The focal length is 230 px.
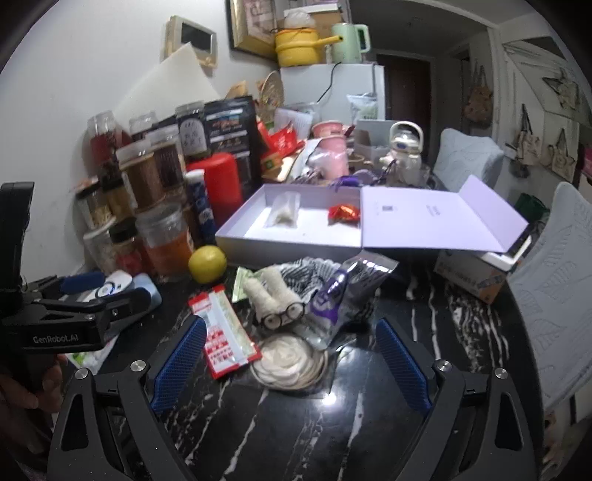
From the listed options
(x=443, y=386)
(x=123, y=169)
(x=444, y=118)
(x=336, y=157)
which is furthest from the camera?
(x=444, y=118)

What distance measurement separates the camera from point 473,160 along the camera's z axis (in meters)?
0.522

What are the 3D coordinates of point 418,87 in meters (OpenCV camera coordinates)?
(2.034, -2.643, 2.511)

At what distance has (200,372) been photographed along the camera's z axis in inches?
8.57

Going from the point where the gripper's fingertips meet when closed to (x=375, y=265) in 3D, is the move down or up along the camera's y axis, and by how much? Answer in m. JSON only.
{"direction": "up", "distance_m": 0.023}

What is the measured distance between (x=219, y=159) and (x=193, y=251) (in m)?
0.173

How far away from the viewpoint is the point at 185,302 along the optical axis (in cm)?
30.8

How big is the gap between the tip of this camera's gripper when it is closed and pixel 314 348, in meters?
0.095

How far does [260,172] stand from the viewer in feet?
1.698

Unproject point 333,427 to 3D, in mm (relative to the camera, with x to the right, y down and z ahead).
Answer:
(39, 162, 163)

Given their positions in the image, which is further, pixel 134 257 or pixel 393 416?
pixel 134 257

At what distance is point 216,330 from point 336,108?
1.089m

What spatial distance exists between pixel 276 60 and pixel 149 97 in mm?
930

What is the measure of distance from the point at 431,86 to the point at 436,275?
389.5 centimetres

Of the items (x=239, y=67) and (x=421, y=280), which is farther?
(x=239, y=67)

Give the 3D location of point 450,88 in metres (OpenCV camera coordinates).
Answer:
(2.261, -2.328, 2.004)

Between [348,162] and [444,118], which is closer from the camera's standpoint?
[348,162]

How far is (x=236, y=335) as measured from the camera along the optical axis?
24.5 centimetres

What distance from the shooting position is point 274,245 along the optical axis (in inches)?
12.58

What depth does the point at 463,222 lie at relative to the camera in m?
0.289

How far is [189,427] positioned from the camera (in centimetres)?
16.2

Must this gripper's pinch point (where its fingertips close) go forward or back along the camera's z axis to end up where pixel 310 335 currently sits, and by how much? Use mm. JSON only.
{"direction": "forward", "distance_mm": 87}

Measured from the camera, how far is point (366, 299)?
0.232 m

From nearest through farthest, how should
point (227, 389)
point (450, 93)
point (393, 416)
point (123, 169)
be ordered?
point (393, 416)
point (227, 389)
point (123, 169)
point (450, 93)

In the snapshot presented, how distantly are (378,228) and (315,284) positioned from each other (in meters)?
0.130

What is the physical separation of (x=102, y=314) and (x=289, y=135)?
629mm

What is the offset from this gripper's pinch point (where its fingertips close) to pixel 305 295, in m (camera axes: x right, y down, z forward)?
(0.014, 0.012, 0.127)
